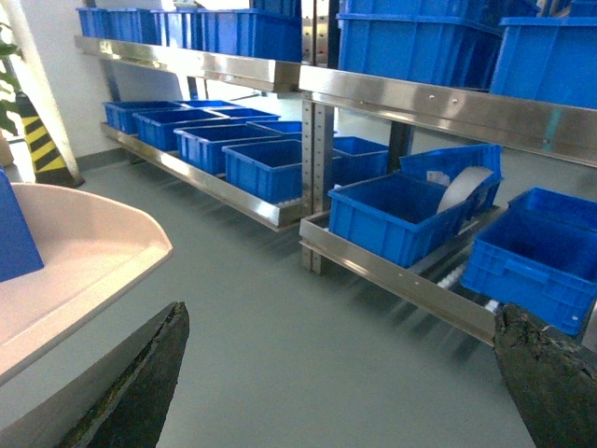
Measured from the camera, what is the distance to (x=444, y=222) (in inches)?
49.94

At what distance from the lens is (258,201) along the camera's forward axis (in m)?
1.64

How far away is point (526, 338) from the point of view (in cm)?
8.7

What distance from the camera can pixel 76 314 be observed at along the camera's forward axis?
0.25 metres

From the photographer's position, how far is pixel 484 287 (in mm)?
1093

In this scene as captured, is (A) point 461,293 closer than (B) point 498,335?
No

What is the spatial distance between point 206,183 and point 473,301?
139.3 cm

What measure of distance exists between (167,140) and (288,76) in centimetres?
120.3

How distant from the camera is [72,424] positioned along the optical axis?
0.06 meters

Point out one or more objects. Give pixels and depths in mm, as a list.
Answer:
- shelf (410, 98): 932 mm

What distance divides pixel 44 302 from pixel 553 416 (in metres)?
0.30

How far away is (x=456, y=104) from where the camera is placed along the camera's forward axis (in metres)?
0.86

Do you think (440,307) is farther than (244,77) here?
No

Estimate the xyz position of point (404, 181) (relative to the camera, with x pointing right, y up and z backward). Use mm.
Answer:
(426, 218, -1601)

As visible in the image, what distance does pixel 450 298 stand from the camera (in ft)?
3.58

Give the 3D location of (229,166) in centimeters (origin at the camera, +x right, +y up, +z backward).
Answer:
(-36.0, 31.4, -178.4)

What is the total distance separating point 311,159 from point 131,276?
4.198 ft

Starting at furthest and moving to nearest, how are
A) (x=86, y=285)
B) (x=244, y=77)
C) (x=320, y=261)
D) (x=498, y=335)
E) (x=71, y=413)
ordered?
(x=320, y=261) → (x=244, y=77) → (x=86, y=285) → (x=498, y=335) → (x=71, y=413)
